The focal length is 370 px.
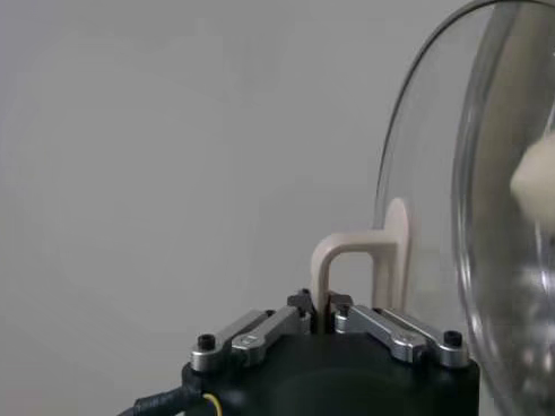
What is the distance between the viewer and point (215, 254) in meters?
0.59

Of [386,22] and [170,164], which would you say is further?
[170,164]

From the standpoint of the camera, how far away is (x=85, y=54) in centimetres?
56.0

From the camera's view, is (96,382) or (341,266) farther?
(96,382)

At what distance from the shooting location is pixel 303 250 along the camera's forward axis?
1.858 ft

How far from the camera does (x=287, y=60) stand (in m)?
0.52

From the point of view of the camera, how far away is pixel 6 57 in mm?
573

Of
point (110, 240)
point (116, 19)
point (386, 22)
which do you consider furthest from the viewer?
point (110, 240)

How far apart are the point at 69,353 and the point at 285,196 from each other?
1.521ft

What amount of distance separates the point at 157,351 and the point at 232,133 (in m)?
0.38

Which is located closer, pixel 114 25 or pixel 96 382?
pixel 114 25

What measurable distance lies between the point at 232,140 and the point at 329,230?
0.20 meters

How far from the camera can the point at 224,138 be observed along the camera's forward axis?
555 mm

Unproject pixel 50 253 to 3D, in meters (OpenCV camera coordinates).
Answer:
(-0.369, 0.075, 0.621)

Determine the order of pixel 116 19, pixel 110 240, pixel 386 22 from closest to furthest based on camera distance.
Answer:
pixel 386 22, pixel 116 19, pixel 110 240

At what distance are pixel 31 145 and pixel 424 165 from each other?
596 millimetres

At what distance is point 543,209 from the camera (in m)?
0.25

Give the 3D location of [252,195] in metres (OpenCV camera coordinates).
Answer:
(-0.036, -0.019, 0.564)

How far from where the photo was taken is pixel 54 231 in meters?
0.61

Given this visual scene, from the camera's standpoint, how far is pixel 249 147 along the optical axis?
0.55 metres

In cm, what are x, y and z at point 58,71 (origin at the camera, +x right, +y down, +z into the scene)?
(-32.5, -20.2, 56.9)

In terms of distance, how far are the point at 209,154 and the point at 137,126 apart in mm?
117

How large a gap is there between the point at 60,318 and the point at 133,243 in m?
0.19
